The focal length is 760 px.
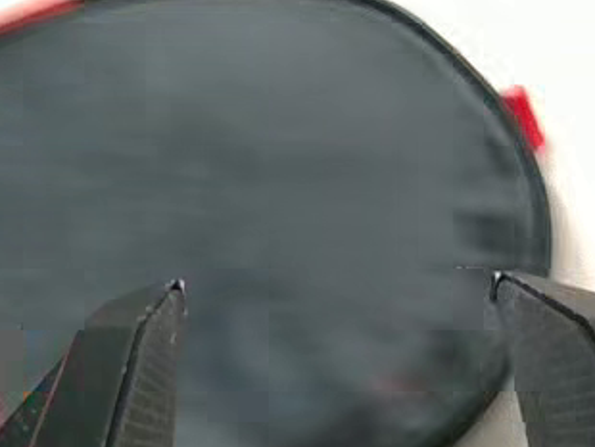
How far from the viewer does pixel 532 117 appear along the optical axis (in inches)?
8.57

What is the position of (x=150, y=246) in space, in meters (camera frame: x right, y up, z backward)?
(-0.035, -0.005, -0.178)

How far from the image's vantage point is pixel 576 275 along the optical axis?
0.629 ft

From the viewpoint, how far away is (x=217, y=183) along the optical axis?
19.2cm

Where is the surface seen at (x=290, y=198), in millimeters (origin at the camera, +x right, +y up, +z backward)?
(-2, 6, -191)

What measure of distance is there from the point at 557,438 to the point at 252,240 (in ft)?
0.35

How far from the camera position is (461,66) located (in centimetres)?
22.4

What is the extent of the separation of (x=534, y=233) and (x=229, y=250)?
0.249 feet

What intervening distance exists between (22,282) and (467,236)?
0.349 ft

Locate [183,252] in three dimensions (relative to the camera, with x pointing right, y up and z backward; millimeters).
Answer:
(-27, -7, -178)

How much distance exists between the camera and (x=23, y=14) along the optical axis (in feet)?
0.73

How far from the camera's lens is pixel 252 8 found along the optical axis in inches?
9.03

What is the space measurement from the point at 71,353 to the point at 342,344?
96 mm

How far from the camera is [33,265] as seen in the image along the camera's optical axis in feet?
0.57

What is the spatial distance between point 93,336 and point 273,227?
0.11 m

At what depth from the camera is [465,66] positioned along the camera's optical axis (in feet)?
0.74

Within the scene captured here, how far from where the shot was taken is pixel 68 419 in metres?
0.07

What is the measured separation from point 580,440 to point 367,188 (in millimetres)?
121
